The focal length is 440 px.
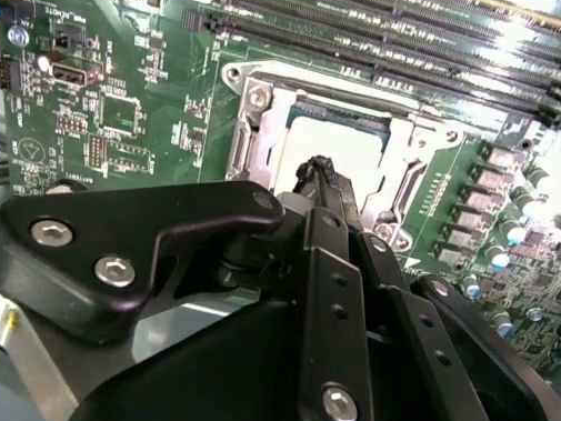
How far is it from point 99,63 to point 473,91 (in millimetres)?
154

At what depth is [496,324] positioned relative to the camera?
0.224m

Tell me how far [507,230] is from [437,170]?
0.044m

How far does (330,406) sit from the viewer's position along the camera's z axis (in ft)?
0.205

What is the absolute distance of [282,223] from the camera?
119 mm

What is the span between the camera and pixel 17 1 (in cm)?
17.6

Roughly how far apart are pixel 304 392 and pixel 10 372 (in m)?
0.056

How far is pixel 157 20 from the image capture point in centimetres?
17.5

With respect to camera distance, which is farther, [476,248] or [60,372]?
[476,248]

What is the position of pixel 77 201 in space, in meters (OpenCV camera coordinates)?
(-0.039, -0.002, 0.084)

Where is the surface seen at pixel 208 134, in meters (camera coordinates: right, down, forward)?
(-0.032, -0.033, 0.196)

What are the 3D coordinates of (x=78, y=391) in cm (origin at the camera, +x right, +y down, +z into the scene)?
(-3.0, 2.7, 6.5)

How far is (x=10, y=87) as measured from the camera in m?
0.189

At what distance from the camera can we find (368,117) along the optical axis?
181 mm

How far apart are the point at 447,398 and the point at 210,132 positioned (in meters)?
0.151

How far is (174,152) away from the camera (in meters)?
0.201

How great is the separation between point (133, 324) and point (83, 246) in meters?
0.016

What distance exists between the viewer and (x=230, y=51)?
17.8cm

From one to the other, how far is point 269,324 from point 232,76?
0.127 metres

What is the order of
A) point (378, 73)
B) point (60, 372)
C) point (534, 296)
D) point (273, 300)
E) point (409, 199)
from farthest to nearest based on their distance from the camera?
point (534, 296), point (409, 199), point (378, 73), point (273, 300), point (60, 372)

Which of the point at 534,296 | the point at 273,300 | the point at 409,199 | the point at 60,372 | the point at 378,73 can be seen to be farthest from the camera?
the point at 534,296

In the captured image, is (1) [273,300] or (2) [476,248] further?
(2) [476,248]

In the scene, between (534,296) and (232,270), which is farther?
(534,296)
